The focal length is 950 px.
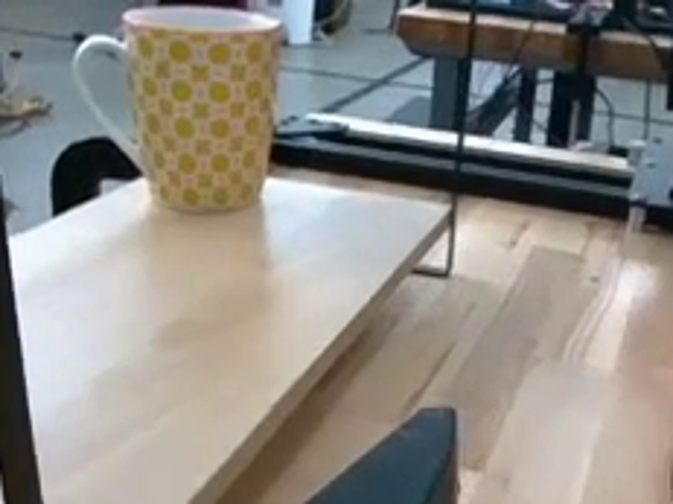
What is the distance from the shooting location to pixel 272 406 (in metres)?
0.373

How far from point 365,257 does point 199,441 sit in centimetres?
19.7

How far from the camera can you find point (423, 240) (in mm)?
552

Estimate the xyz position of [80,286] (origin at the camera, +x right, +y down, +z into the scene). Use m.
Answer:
(-0.118, 0.017, 0.470)

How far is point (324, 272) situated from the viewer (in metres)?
0.497

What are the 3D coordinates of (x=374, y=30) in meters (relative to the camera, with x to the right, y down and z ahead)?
(0.209, -1.106, 4.813)

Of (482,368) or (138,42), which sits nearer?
(482,368)

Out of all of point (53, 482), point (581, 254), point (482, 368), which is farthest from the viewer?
point (581, 254)

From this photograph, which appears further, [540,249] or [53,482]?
[540,249]

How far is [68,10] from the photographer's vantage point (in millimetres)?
4886

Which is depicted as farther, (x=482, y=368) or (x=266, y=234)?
(x=266, y=234)

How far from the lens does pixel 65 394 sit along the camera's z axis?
0.375m

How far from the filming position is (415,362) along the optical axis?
50.1 cm

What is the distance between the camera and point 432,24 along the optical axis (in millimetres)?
1723

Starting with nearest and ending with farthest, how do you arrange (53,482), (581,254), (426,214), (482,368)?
(53,482)
(482,368)
(426,214)
(581,254)

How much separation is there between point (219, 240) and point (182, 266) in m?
0.044

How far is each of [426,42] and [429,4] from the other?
138 millimetres

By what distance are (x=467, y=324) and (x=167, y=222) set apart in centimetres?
18.0

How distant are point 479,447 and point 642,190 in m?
0.377

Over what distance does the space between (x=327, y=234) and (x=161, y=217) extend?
0.317ft

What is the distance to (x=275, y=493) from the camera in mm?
391

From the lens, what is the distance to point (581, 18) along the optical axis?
5.388ft

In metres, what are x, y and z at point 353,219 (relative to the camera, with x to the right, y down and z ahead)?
(0.013, -0.019, 0.579)
